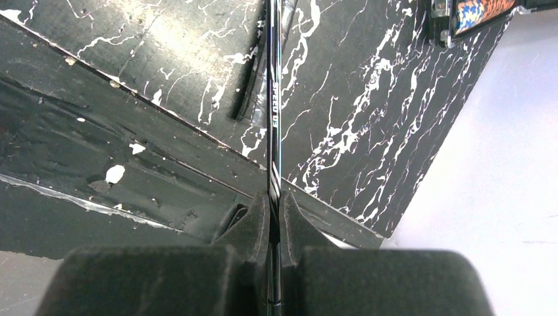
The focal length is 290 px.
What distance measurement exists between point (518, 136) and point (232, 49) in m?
0.516

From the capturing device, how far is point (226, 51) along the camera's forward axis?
267 millimetres

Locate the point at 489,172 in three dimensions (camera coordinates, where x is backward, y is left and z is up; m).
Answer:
(-0.497, -0.371, -0.020)

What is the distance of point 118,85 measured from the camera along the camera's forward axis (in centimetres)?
22.8

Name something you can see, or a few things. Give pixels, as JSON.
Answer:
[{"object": "racket shaft", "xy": [273, 119]}]

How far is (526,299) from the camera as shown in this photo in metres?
0.404

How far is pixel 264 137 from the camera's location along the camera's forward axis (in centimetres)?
31.8

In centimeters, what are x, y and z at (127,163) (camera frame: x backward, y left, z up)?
(-25.0, 13.5, -0.2)

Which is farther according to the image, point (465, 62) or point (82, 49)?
point (465, 62)

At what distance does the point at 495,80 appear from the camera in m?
0.554

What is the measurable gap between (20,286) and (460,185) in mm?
619

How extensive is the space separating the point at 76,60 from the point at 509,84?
67.6cm

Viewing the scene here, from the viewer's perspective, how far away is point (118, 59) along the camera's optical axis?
222 millimetres

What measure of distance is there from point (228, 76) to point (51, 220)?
0.193 m

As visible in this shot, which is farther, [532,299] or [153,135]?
[532,299]

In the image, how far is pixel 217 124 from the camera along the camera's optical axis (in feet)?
0.931

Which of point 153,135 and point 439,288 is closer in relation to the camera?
point 439,288

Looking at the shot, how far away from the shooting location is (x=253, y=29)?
275 mm
